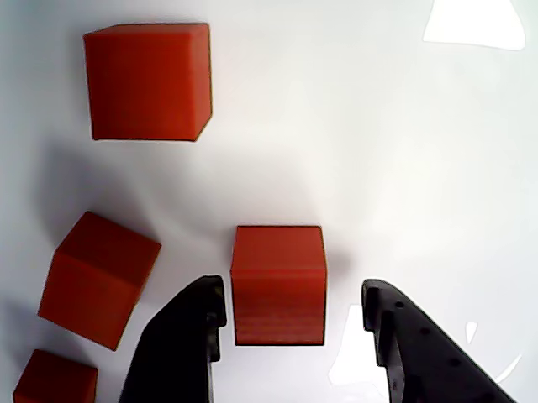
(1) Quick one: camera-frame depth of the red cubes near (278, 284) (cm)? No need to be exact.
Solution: Roughly 9 centimeters.
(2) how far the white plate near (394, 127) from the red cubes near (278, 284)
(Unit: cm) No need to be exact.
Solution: Straight line: 4 centimeters.
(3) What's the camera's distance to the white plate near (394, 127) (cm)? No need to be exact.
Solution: Roughly 10 centimeters.
